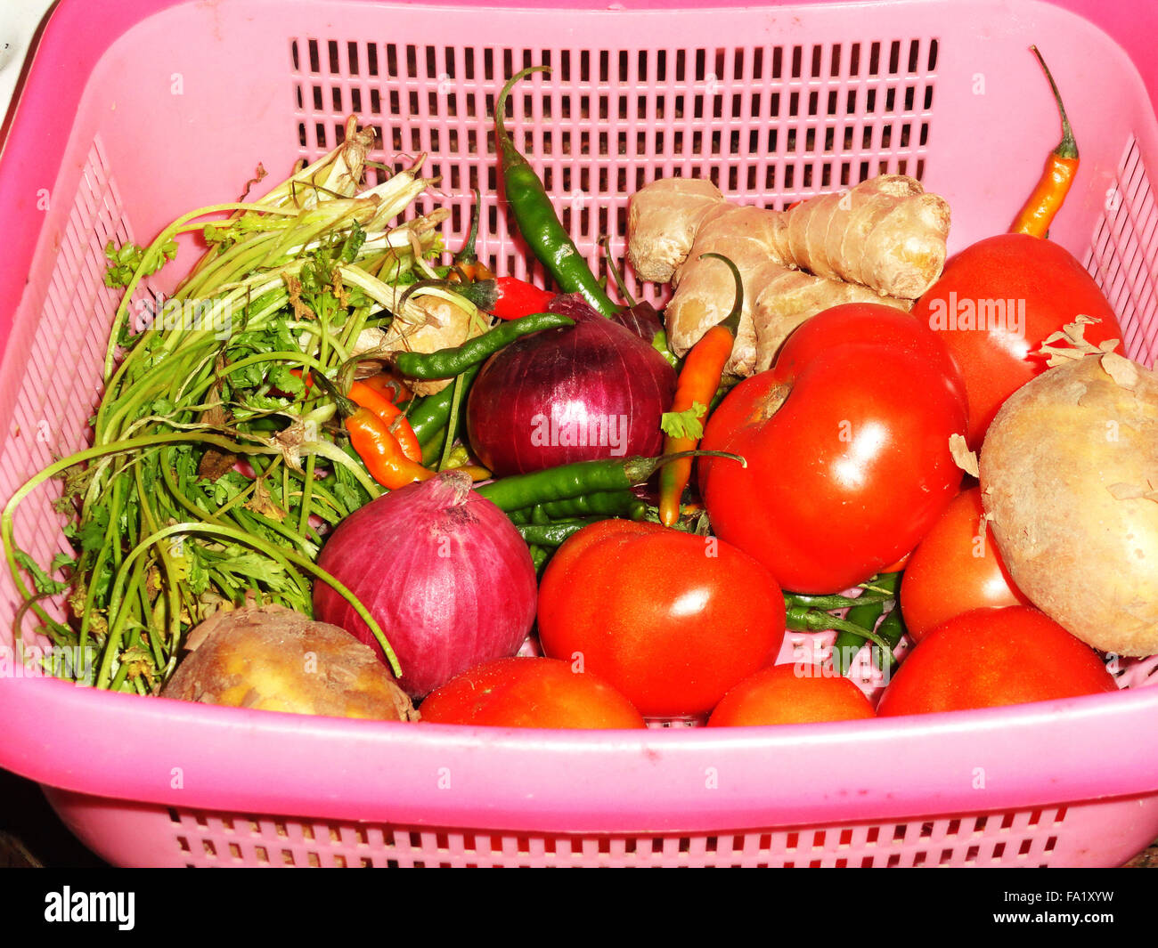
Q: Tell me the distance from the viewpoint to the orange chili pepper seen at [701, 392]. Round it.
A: 48 centimeters.
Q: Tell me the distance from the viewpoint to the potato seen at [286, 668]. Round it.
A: 40 centimeters.
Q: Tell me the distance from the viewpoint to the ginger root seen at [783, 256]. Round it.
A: 51 centimeters.
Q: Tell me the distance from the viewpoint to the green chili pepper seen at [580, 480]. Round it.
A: 47 centimeters.
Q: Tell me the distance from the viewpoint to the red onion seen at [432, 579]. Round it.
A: 43 centimeters.
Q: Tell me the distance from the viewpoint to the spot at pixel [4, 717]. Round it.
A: 37 centimeters.
